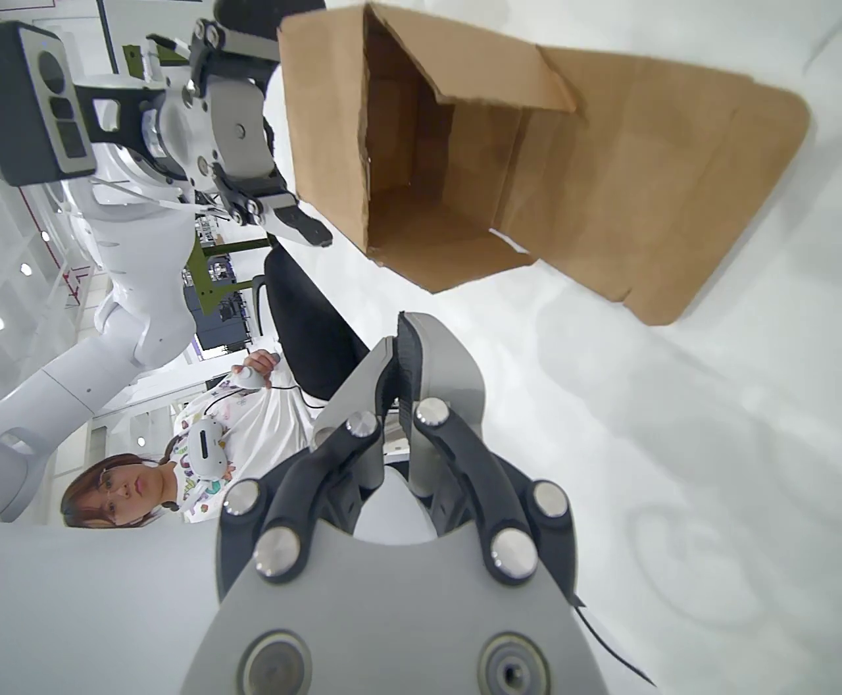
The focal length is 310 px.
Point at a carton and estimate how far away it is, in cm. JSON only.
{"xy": [460, 152], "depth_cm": 17.4}
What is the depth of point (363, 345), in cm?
70.5
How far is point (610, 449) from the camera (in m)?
0.15
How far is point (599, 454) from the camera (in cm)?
16.1
